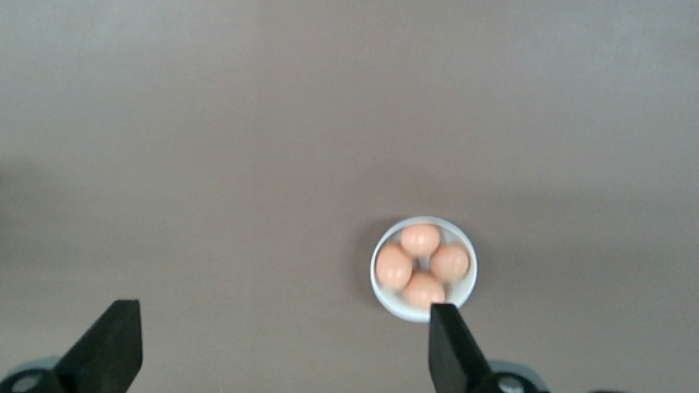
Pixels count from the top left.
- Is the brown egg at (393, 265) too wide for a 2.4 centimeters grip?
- Yes.
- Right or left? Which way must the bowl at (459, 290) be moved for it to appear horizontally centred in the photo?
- Left.
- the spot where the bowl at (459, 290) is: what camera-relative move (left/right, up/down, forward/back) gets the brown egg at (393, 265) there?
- 7.5 centimeters to the right, 3.0 centimeters down, 0.5 centimeters forward.
